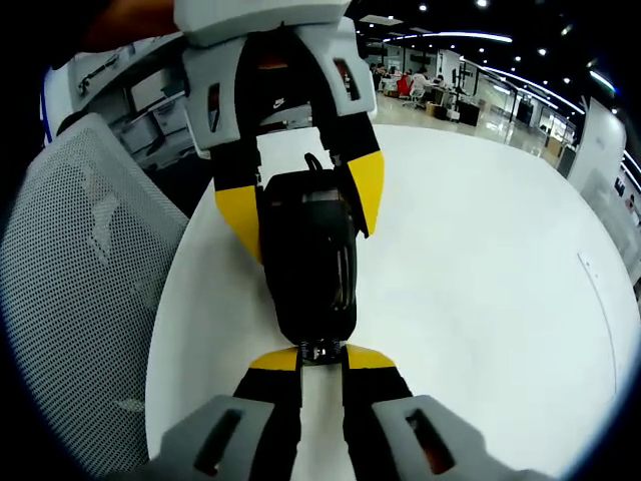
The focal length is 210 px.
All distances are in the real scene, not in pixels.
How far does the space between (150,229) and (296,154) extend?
0.805 feet

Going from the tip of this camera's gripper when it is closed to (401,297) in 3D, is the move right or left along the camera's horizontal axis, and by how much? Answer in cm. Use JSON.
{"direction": "right", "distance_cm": 5.4}

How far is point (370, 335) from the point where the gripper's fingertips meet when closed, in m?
0.03

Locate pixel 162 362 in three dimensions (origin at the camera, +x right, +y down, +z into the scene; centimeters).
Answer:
(-12.8, 9.1, 11.3)

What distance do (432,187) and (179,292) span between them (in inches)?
12.20

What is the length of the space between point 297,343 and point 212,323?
7.6cm

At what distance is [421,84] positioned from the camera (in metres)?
3.15

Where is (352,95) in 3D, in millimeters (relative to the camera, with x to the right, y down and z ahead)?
(15, -82, 92)

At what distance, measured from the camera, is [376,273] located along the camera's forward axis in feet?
0.54

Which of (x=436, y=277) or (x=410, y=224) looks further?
(x=410, y=224)

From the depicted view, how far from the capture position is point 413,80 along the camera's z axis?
3.23m

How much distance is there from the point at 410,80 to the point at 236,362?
208.94 inches

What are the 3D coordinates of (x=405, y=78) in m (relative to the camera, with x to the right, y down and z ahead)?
(1.838, -3.816, 3.375)

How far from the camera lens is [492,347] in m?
0.11

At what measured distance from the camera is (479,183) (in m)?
0.26

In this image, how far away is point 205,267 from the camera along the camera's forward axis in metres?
0.18

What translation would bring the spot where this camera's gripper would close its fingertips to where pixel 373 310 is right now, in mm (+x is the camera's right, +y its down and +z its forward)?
(31, -17, 18)

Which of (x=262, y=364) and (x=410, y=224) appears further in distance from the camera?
(x=410, y=224)

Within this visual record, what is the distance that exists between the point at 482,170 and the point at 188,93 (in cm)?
42.5

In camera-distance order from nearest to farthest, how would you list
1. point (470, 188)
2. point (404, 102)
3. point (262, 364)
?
point (262, 364)
point (470, 188)
point (404, 102)

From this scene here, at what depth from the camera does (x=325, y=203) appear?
3.68 inches

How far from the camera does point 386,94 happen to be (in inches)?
160.35

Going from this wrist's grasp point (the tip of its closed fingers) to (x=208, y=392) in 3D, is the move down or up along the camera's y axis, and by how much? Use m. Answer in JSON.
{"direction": "down", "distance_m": 0.037}

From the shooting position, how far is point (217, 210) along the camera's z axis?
232mm

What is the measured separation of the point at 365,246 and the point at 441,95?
15.743 feet

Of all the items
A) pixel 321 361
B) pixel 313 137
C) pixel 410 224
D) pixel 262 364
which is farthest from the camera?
pixel 313 137

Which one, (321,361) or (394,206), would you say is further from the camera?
(394,206)
